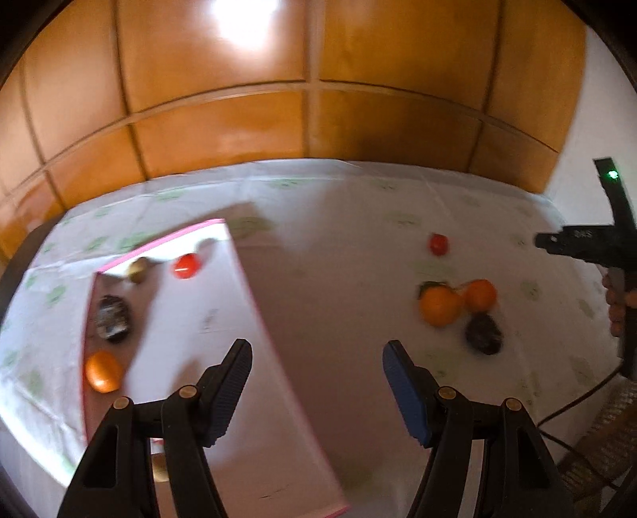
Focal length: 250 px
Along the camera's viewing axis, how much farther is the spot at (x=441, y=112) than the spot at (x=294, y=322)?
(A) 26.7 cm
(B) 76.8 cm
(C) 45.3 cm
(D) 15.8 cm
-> (D) 15.8 cm
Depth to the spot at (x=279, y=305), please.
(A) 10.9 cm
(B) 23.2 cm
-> (B) 23.2 cm
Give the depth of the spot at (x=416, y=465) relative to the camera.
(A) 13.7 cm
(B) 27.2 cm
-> (A) 13.7 cm
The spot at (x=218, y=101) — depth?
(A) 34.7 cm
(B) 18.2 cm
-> (A) 34.7 cm
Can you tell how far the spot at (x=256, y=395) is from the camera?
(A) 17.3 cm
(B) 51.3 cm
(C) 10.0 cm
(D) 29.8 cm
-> (A) 17.3 cm
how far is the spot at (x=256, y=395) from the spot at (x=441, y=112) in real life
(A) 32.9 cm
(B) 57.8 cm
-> (B) 57.8 cm
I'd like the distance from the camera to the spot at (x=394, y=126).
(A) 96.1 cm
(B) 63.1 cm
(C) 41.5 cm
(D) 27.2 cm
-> (C) 41.5 cm
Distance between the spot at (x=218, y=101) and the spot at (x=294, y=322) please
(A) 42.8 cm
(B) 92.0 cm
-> (A) 42.8 cm
